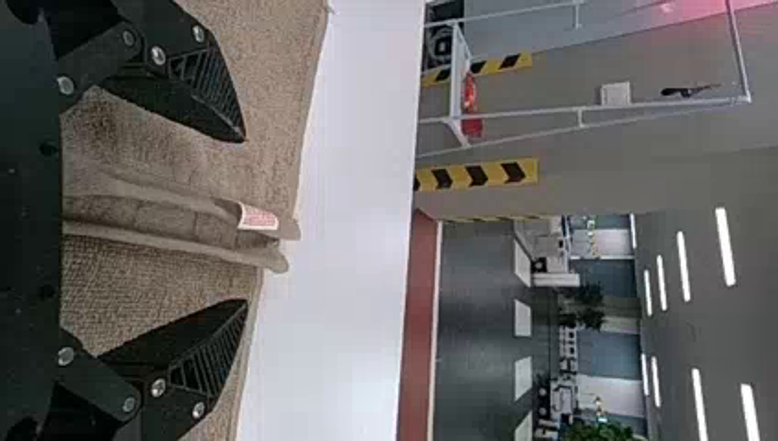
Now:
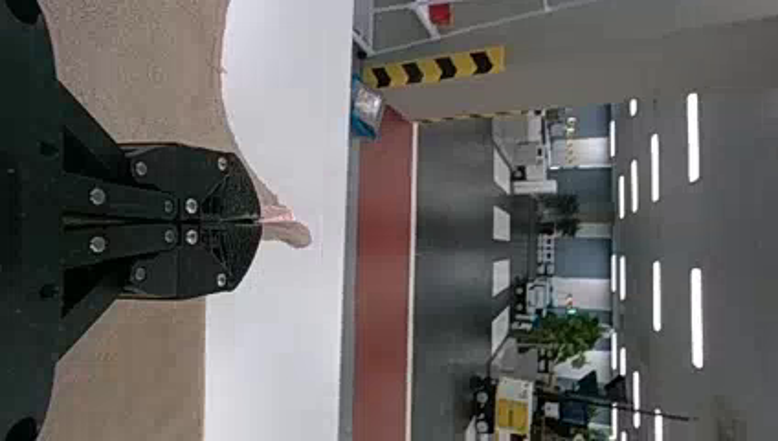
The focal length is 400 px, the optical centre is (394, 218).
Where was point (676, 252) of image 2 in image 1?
[718, 360]
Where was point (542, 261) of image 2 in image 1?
[564, 356]
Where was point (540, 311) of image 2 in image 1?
[566, 417]
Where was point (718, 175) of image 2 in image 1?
[755, 283]
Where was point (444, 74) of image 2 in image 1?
[475, 181]
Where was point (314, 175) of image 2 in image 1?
[366, 412]
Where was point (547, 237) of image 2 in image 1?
[569, 330]
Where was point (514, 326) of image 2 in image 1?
[538, 434]
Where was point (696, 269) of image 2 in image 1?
[745, 385]
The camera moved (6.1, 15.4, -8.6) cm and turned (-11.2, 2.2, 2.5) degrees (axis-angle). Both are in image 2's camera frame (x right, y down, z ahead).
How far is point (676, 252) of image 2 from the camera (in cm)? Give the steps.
Match in image 1: (718, 360)
Lens distortion: small
Without the rotation = (718, 360) rotated by (11.2, -2.2, -2.5) degrees = (684, 261)
Disparity in y = 261 − 252 = 9 px, too small to triangulate
Estimated depth ≈ 619.7 cm
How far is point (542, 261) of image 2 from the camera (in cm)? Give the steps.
Match in image 1: (564, 356)
Lens distortion: small
Without the rotation = (564, 356) rotated by (11.2, -2.2, -2.5) degrees = (543, 265)
Disparity in y = 265 − 261 = 4 px, too small to triangulate
Estimated depth ≈ 1226.9 cm
